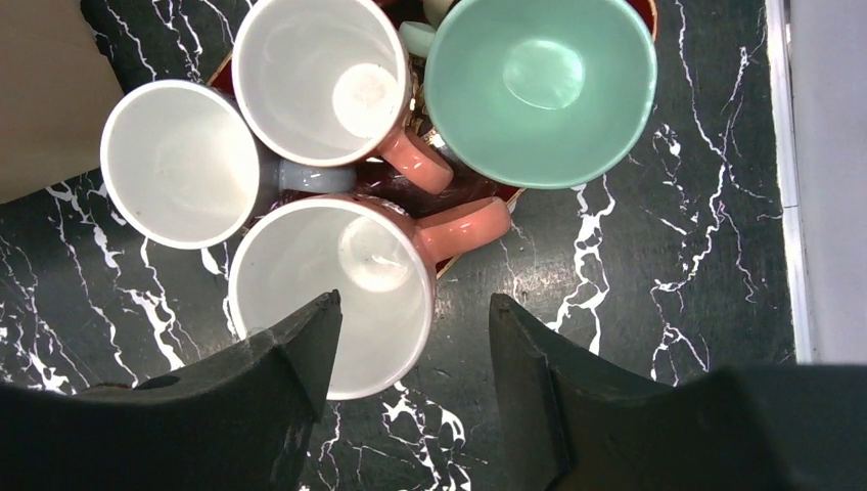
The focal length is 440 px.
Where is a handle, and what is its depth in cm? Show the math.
Position in the image: (465, 225)
Opposite edges: (457, 206), (473, 249)
Span in the image = sqrt((473 - 457)^2 + (249 - 206)^2) = 46 px
Physical span: about 2.1 cm
Depth = focal length * physical span / span in the image = 440 * 2.1 / 46 = 20.1 cm
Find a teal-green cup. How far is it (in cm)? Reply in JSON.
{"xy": [542, 87], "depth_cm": 23.7}
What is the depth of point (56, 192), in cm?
28.6
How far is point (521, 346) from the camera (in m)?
0.10
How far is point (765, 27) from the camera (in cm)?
23.2
